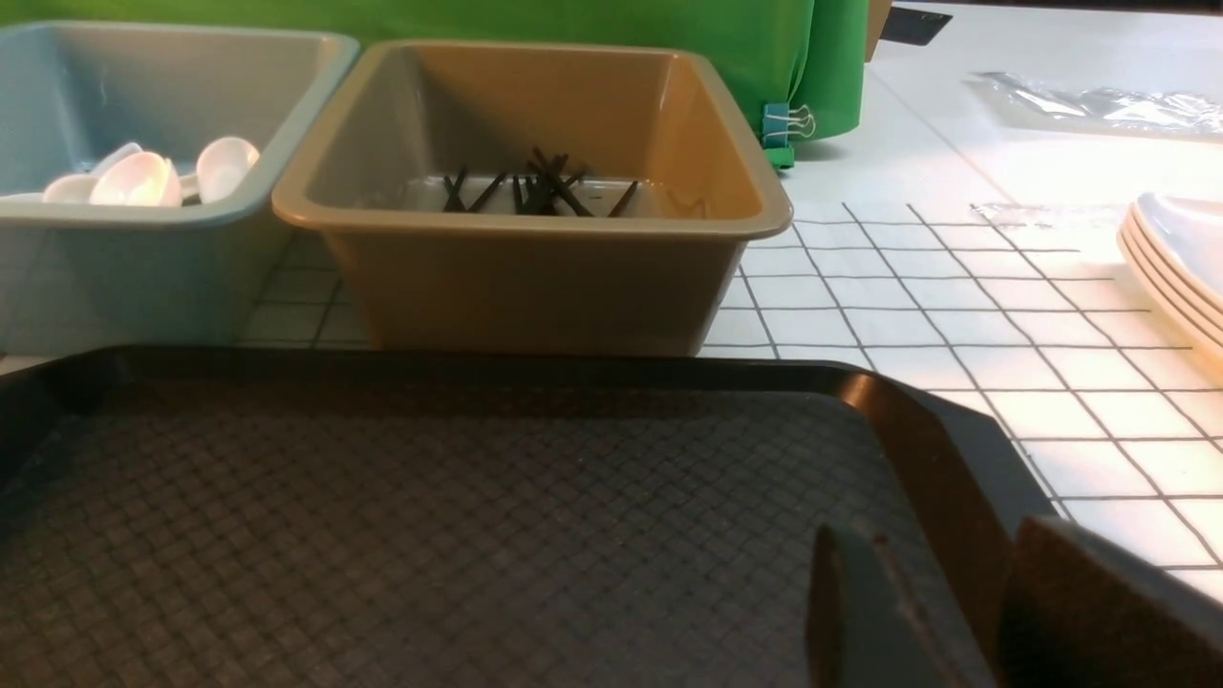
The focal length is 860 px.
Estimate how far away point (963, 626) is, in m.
0.314
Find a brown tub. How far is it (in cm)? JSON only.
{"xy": [490, 280], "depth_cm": 39.9}
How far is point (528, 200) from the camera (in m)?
0.601
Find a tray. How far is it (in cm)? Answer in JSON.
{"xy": [299, 517], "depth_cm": 34.0}
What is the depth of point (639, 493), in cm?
36.3
